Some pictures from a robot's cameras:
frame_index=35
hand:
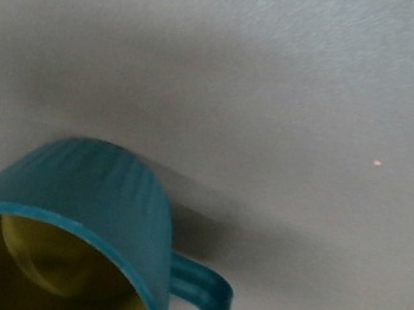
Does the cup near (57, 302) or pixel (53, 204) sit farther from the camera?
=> The cup near (57, 302)
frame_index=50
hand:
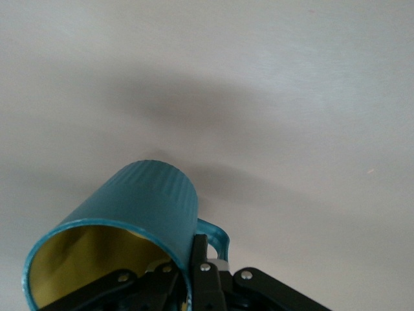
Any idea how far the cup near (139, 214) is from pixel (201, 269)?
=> 1.5 in
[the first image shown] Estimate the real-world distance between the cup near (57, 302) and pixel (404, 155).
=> 6.1 in
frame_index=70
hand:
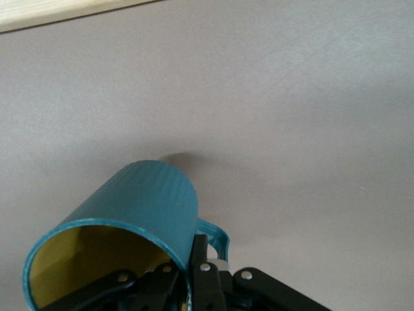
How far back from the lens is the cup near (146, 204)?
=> 5.1 in
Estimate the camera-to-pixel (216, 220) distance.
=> 9.5 in
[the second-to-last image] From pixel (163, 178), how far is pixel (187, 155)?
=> 3.1 in
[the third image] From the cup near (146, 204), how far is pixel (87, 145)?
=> 5.3 in
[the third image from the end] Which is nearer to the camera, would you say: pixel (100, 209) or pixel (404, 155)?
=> Pixel (100, 209)
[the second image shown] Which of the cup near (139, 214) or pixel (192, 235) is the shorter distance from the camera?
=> The cup near (139, 214)
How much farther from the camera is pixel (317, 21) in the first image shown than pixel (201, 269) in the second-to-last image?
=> 3.5 in
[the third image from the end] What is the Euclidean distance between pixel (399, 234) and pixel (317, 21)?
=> 3.7 in
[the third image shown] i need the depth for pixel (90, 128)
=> 9.0 in
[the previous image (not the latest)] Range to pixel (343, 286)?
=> 10.4 in
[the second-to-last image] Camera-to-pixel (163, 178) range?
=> 6.6 in
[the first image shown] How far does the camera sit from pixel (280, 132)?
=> 8.5 in
